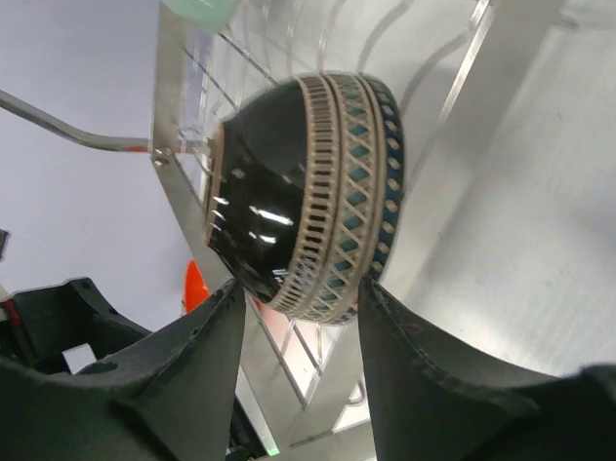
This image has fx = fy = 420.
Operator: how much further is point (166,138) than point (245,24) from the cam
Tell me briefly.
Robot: Something like 0.102 metres.
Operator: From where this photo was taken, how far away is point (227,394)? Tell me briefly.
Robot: Around 0.115 metres.
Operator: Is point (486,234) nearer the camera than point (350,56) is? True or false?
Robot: true
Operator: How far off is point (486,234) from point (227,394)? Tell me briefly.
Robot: Somewhere around 0.150 metres.
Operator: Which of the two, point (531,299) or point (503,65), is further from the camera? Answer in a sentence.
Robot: Point (531,299) lies farther out.
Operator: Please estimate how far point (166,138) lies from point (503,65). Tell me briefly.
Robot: 0.404 metres
